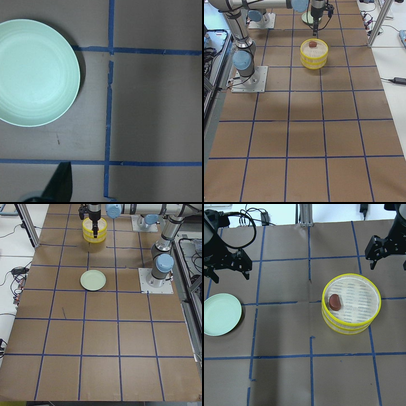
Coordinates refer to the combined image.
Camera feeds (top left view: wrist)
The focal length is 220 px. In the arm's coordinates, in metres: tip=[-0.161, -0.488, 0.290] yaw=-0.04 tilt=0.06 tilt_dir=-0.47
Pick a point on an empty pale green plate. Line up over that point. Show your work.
Empty pale green plate: at (26, 72)
Spot straight below the gripper: (120, 94)
Offset right in the image ≈ -0.186 m
Offset up in the image ≈ 0.050 m
Image right, in the arm's axes = (cos(yaw), sin(yaw)) = (cos(-0.04), sin(-0.04)) = (0.999, -0.040)
Image up, in the arm's axes = (-sin(yaw), cos(yaw)) = (0.040, 0.999)
Move = offset right × image right + offset up × image up = -0.186 × (0.999, -0.040) + 0.050 × (0.040, 0.999) = (-0.184, 0.057) m
New position = tip + move = (-0.161, -0.488) + (-0.184, 0.057) = (-0.345, -0.431) m
Length of the move = √((-0.184)² + 0.057²) = 0.193 m
Lined up before moving (within 0.02 m)? 0.193 ≥ 0.02, so no
